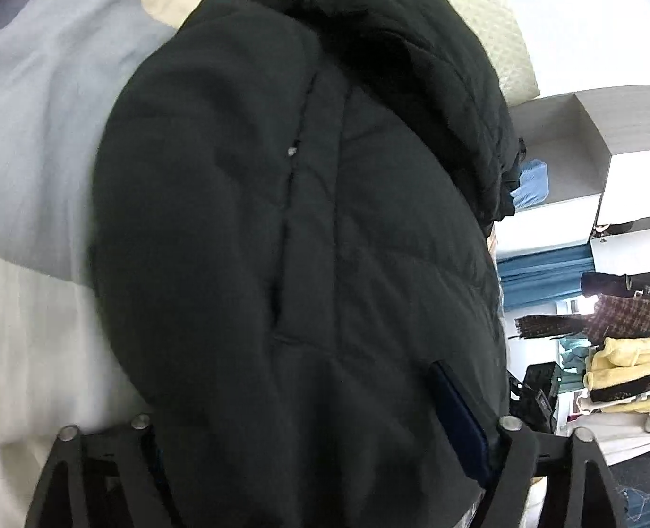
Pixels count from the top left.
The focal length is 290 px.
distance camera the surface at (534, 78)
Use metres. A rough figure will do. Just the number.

0.93

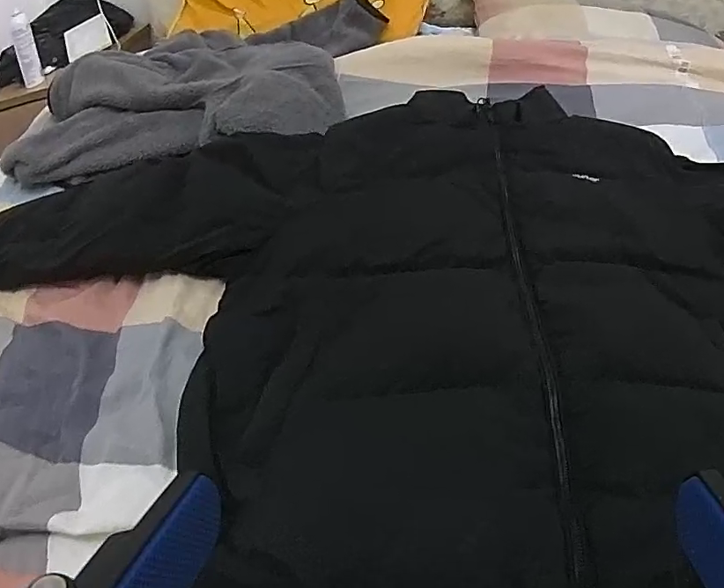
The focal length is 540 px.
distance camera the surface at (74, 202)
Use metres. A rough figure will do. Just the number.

0.64

